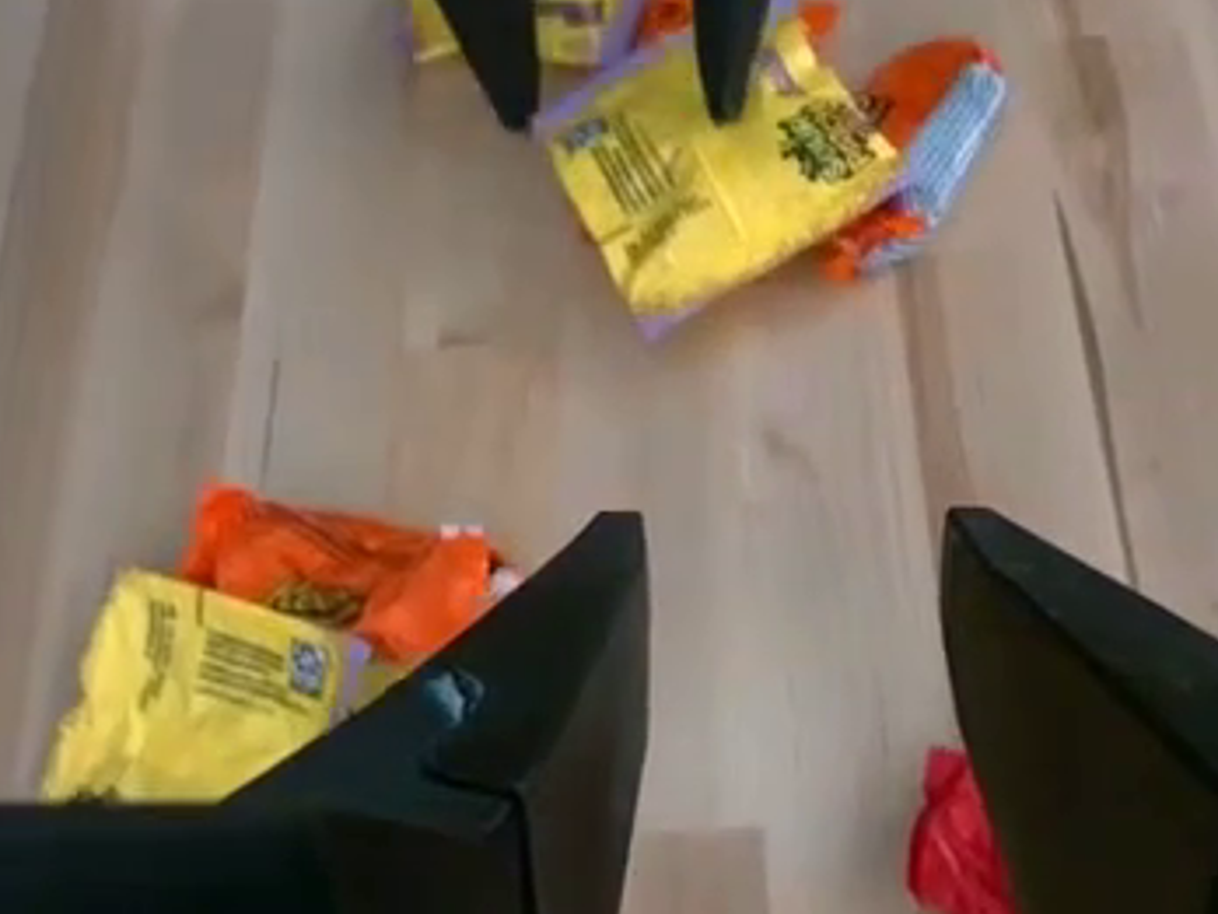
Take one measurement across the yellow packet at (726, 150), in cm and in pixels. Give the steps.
Physical span ~ 7.5 cm
Edge pixels: (585, 230), (844, 84)
Span in pixels = sqrt((844 - 585)**2 + (230 - 84)**2) = 297 px
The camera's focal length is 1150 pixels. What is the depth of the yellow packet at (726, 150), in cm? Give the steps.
Depth = focal length * physical span / span in pixels = 1150 * 7.5 / 297 = 29.0 cm
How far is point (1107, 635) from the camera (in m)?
0.079
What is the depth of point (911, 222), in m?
0.282
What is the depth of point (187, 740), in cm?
25.7
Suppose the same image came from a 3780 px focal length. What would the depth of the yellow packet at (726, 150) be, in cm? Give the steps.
Depth = focal length * physical span / span in pixels = 3780 * 7.5 / 297 = 95.5 cm
